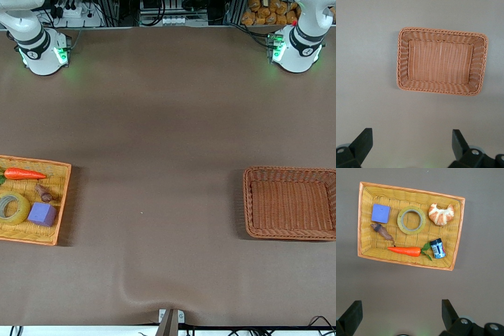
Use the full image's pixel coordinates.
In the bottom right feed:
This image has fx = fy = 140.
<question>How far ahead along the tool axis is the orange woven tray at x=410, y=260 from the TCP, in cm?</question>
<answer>40.1 centimeters.</answer>
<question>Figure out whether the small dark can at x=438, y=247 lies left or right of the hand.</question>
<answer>Right.</answer>
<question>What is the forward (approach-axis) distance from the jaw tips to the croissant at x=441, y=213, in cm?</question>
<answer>37.7 centimeters.</answer>
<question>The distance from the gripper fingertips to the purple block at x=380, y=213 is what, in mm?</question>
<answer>416 millimeters.</answer>
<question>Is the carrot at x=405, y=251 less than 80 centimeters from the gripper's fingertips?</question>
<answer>Yes.</answer>
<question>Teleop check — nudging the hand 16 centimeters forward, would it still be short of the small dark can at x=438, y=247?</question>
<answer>Yes.</answer>
